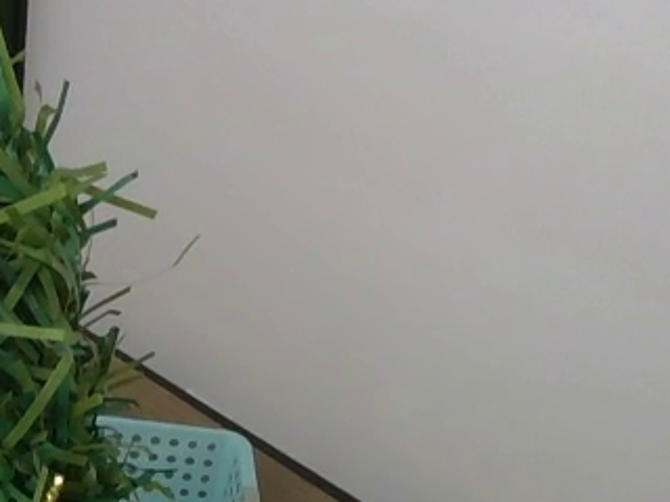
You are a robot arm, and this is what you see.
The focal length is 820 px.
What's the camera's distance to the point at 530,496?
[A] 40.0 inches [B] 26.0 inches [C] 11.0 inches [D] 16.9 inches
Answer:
[B] 26.0 inches
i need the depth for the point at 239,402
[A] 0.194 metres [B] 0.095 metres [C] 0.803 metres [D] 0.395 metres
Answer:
[C] 0.803 metres
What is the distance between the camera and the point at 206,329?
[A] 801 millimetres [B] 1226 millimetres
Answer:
[A] 801 millimetres
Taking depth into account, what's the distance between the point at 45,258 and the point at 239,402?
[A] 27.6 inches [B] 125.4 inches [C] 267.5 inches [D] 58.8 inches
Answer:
[A] 27.6 inches
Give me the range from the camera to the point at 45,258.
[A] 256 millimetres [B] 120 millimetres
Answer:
[B] 120 millimetres
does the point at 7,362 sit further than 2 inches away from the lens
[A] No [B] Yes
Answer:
[B] Yes
